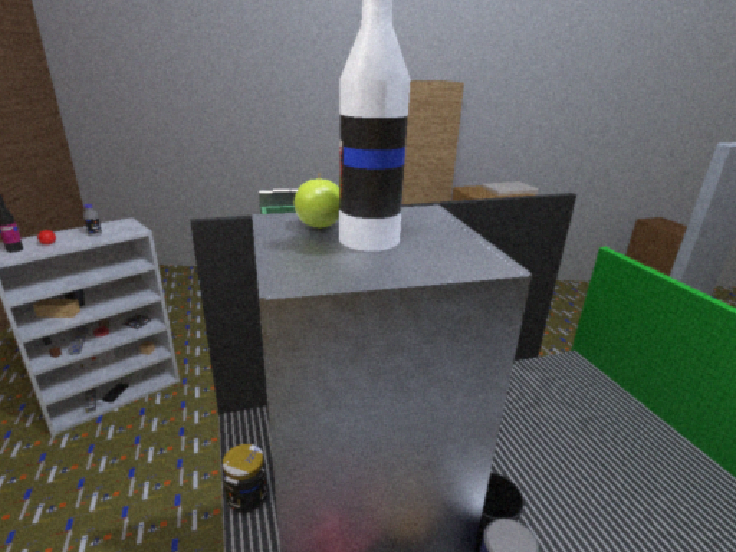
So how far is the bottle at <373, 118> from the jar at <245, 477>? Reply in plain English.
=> 59.7cm or so.
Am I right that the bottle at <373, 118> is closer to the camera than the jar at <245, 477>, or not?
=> yes
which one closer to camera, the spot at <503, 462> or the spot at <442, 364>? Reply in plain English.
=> The spot at <442, 364> is closer.
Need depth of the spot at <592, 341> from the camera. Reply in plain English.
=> The camera is 119.3cm from the spot at <592, 341>.
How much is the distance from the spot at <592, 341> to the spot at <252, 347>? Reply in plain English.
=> 87.1cm
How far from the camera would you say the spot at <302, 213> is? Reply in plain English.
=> The depth is 58.3cm.
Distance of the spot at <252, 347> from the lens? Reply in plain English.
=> Around 110.5cm.
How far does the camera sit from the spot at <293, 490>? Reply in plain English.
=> About 54.1cm from the camera.
